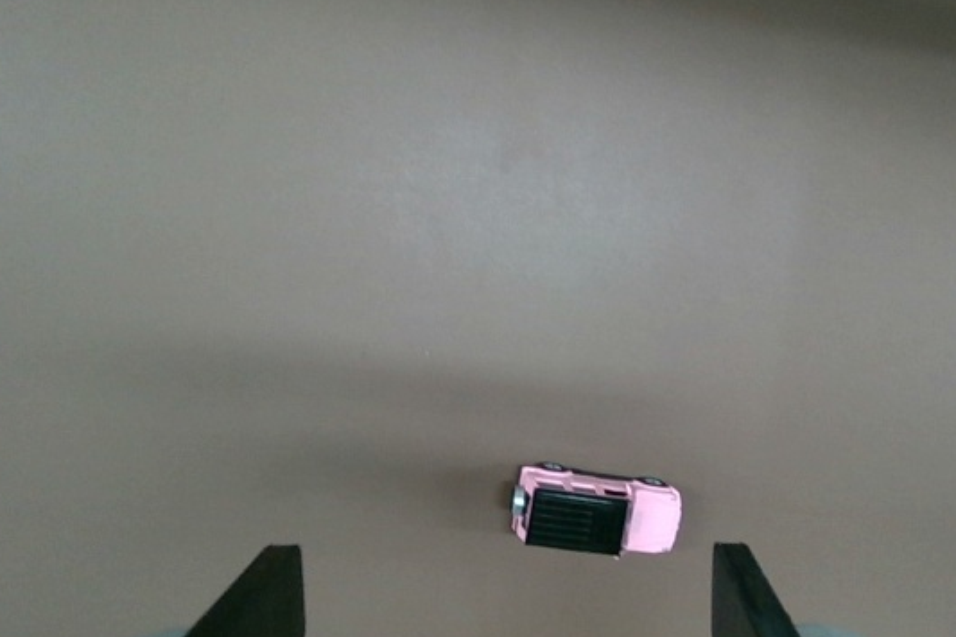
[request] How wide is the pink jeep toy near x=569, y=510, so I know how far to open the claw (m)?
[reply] 0.056
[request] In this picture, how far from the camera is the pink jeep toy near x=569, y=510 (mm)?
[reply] 496
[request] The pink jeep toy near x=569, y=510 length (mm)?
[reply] 129
